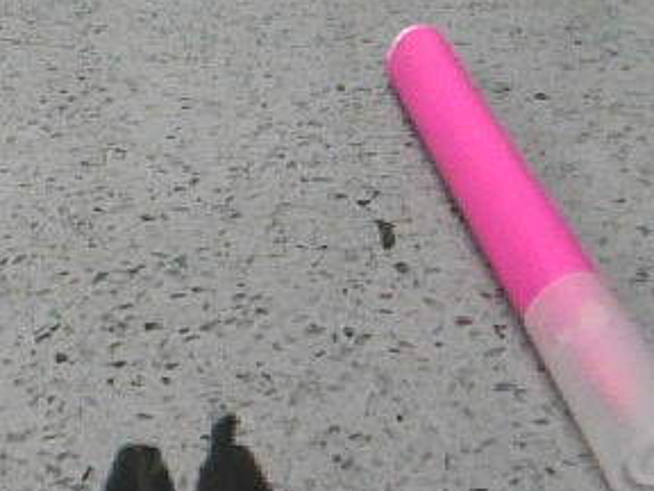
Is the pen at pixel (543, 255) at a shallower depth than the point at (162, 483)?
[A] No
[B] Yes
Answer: A
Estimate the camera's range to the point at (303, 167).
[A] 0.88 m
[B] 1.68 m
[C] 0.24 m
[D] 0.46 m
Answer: C
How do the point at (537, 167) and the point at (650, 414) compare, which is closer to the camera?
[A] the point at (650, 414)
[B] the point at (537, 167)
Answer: A
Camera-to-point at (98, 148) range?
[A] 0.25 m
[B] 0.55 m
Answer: A
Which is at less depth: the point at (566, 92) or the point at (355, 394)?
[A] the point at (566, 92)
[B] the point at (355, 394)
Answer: B
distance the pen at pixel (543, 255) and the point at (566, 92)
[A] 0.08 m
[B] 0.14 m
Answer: A
